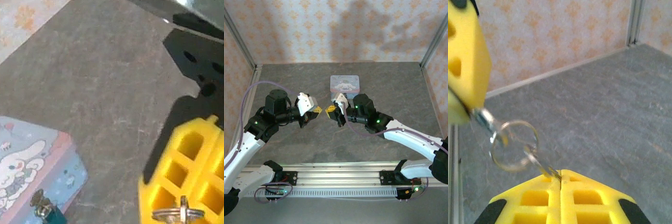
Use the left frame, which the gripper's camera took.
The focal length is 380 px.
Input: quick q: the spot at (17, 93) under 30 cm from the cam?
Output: No
